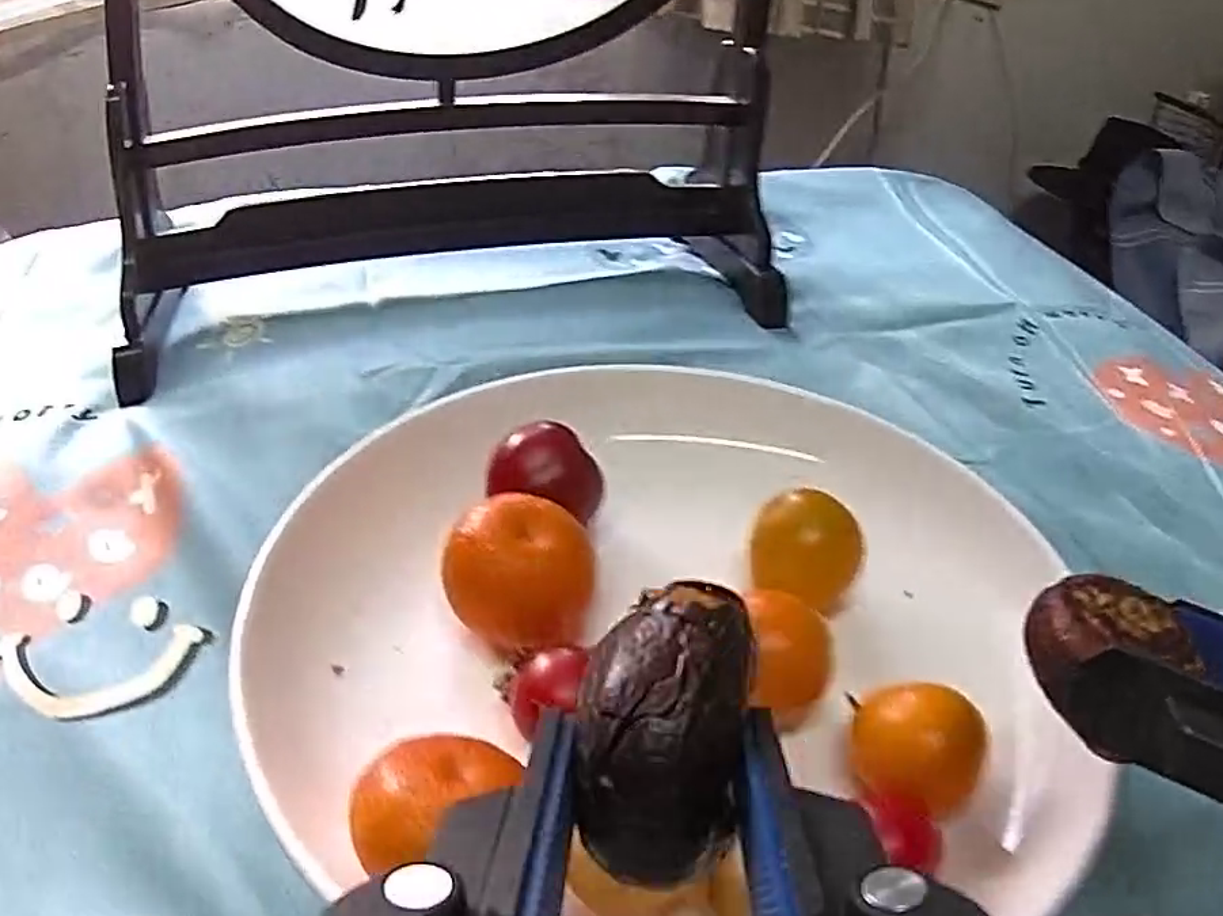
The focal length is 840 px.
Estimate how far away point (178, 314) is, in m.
0.410
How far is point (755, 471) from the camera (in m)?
0.320
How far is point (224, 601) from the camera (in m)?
0.253
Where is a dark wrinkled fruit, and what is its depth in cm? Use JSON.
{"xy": [663, 700], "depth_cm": 11.0}
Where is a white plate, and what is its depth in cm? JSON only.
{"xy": [353, 658], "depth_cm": 23.5}
